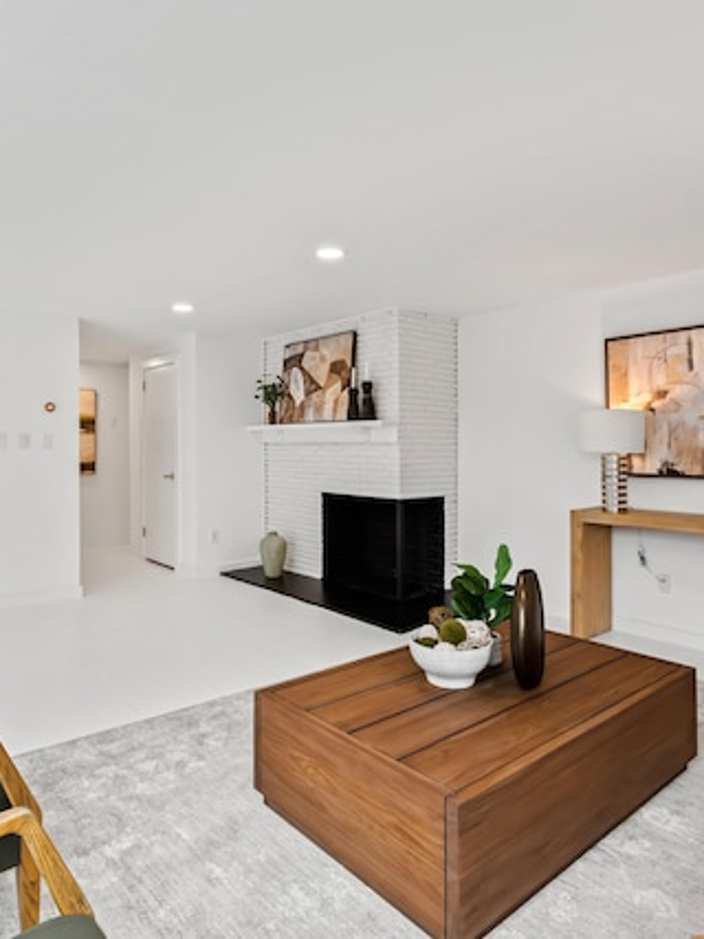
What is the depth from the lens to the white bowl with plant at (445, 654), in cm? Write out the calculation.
Edges: (407, 643), (493, 643)
Actual size across the line of sight ≈ 29.0 cm
Apparent size = 493 - 407 = 86 px
Focal length ≈ 650 px
Distance = focal length · actual size / apparent size = 650 · 29.0 / 86 = 219.2 cm
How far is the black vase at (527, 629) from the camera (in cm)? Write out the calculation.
Edges: (528, 568), (527, 691)
Actual size across the line of sight ≈ 40.8 cm
Apparent size = √((528 - 527)² + (691 - 568)²) = 123 px
Distance = focal length · actual size / apparent size = 650 · 40.8 / 123 = 215.6 cm
